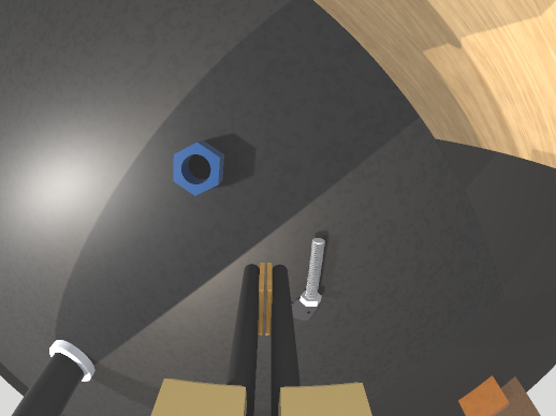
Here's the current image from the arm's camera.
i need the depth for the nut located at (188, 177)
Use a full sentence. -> The distance between the lens and the nut located at (188, 177) is 21.5 centimeters.
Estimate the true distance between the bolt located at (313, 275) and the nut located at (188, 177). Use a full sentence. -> The distance from the bolt located at (313, 275) to the nut located at (188, 177) is 14.4 centimeters.
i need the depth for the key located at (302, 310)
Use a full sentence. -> The distance from the camera to the key located at (302, 310) is 27.2 centimeters.
